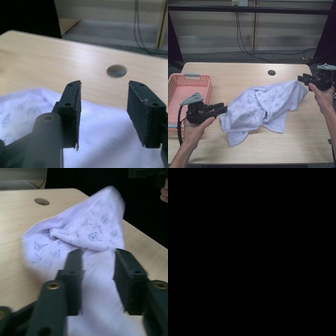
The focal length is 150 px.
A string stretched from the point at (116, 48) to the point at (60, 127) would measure 155.0 centimetres.
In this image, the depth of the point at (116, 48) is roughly 152.7 centimetres.
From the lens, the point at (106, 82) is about 35.5 centimetres away.
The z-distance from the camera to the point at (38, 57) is 48.9 centimetres.
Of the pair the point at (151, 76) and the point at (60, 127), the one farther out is the point at (151, 76).
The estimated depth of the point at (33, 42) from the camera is 56.2 centimetres.
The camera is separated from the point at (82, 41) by 174.4 centimetres.
